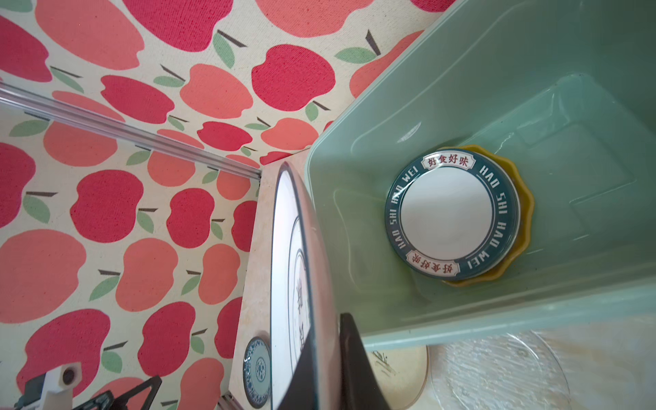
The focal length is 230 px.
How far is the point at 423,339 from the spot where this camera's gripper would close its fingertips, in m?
0.13

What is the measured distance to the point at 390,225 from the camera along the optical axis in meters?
0.39

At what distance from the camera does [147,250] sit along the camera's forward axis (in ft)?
2.19

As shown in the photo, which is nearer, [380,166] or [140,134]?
[380,166]

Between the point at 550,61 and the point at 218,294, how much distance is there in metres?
0.96

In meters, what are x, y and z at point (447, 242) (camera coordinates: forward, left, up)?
(0.335, -0.170, -0.063)

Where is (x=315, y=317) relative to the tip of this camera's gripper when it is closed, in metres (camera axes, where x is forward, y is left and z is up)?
(-0.026, 0.004, 0.017)

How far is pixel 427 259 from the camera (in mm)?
342

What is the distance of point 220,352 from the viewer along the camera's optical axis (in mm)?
779

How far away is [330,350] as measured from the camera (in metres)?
0.07

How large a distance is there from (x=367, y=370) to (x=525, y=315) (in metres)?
0.14

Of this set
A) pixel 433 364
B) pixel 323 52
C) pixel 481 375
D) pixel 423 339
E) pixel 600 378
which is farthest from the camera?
pixel 323 52

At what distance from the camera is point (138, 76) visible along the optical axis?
0.47 m

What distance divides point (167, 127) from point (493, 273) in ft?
2.68

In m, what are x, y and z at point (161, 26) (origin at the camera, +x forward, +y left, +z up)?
(0.363, 0.270, 0.252)

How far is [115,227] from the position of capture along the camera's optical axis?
62.7 cm

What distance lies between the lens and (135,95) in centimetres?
52.6

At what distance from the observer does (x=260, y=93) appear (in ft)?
1.62

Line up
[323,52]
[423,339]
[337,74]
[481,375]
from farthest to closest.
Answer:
[337,74] → [323,52] → [481,375] → [423,339]

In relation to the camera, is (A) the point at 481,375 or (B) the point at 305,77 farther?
(B) the point at 305,77

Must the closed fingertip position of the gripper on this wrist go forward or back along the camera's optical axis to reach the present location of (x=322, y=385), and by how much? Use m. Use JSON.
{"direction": "back", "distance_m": 0.036}

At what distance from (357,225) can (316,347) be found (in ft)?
0.95

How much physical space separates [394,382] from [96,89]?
825mm

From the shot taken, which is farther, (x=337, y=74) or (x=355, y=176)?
(x=337, y=74)

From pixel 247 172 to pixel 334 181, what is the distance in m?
0.64

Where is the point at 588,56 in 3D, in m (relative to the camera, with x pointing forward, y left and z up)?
(0.266, -0.299, 0.152)

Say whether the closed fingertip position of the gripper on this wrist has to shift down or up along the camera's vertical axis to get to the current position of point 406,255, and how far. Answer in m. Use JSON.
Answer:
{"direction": "down", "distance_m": 0.036}
